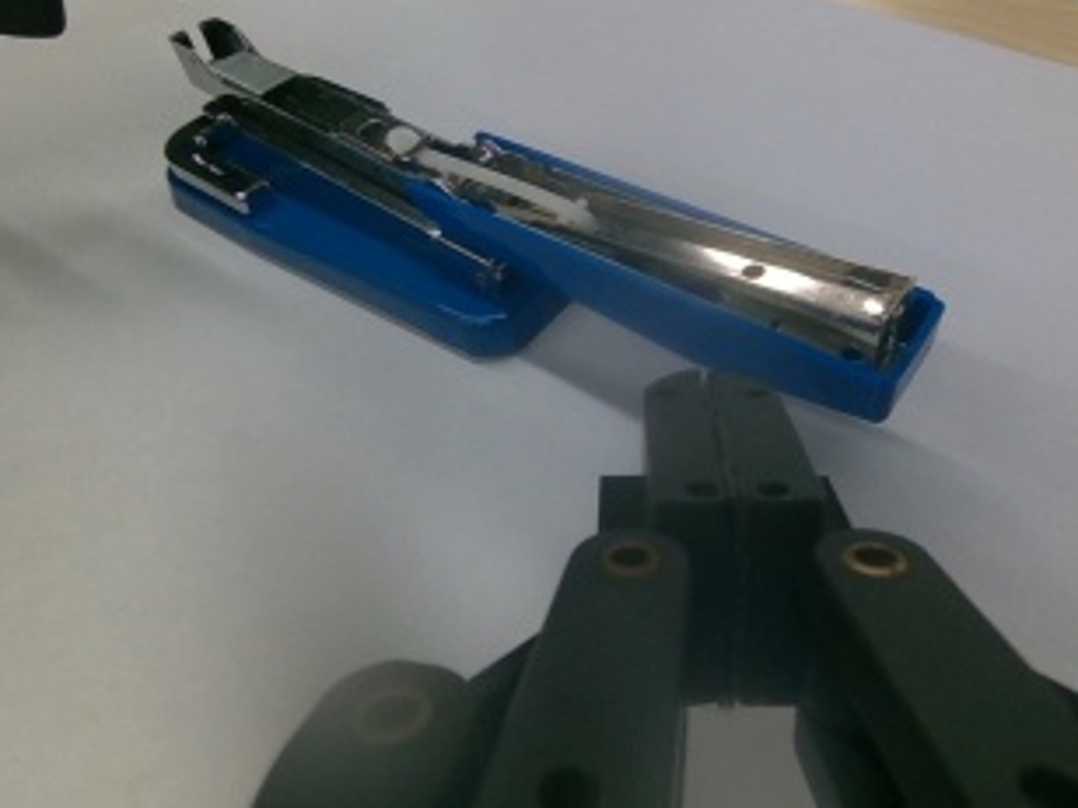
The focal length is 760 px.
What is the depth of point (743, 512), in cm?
7.5
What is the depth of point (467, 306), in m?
0.174
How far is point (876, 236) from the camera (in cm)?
19.6
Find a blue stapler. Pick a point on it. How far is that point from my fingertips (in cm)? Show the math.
Where the fingertips would meet: pixel (696, 431), depth ≈ 11.2 cm
Blue stapler: pixel (470, 236), depth ≈ 16.9 cm
Ahead = object depth - fingertip depth = 16.9 - 11.2 = 5.7 cm
Right of the fingertips ≈ -4.5 cm
Down from the fingertips ≈ -4.0 cm
Distance = √(ahead² + right² + down²) = √(5.7² + (-4.5)² + (-4.0)²) = 8.3 cm
